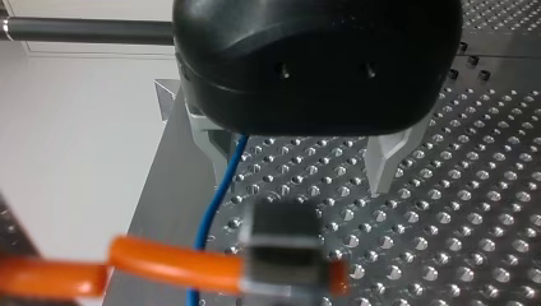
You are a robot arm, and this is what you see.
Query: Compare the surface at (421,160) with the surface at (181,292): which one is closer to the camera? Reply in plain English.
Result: I'd say the surface at (181,292).
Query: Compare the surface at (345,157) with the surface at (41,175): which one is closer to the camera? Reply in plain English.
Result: I'd say the surface at (345,157).
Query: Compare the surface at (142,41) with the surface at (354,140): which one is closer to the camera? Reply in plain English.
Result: I'd say the surface at (354,140).
